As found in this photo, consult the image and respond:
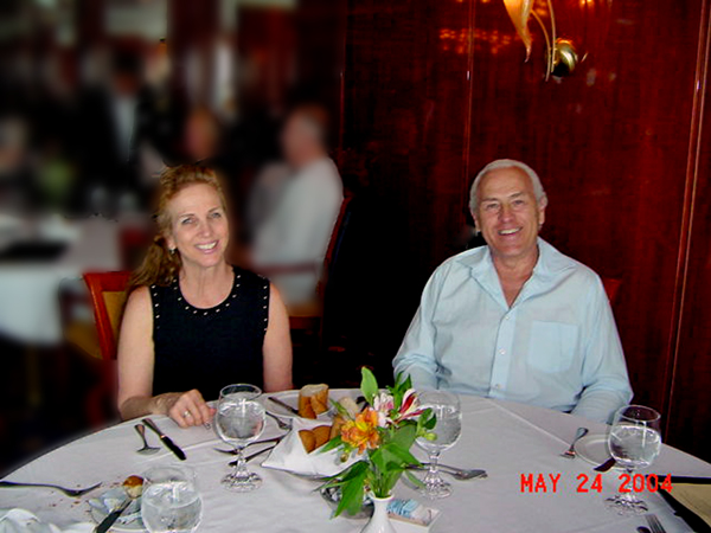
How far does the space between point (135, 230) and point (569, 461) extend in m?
2.48

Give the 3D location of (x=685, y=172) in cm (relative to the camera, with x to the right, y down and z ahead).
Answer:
(111, -32, 248)

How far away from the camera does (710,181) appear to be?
240cm

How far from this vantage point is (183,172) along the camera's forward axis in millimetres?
1907

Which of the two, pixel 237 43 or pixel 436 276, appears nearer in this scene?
pixel 436 276

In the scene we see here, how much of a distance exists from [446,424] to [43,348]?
7.58ft

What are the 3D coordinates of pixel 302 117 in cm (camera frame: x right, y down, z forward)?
(-33, -93, 461)

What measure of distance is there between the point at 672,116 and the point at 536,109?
2.17ft

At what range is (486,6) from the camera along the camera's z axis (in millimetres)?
3402

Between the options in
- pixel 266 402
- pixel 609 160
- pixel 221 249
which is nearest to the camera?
pixel 266 402

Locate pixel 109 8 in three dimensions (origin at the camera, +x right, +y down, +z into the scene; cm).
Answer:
(-120, -126, 359)

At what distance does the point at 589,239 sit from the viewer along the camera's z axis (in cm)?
284

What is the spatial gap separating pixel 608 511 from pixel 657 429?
174 mm

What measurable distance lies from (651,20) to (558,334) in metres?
1.33

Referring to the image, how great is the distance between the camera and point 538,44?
301cm

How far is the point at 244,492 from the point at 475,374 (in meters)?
0.88

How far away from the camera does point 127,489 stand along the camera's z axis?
1143 millimetres

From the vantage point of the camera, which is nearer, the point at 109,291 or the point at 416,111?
the point at 109,291

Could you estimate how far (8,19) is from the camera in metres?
3.25

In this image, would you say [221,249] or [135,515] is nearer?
[135,515]

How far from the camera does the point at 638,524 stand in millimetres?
1109

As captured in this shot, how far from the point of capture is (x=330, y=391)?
1600mm

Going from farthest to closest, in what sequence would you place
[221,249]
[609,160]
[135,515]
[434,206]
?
[434,206] > [609,160] > [221,249] > [135,515]
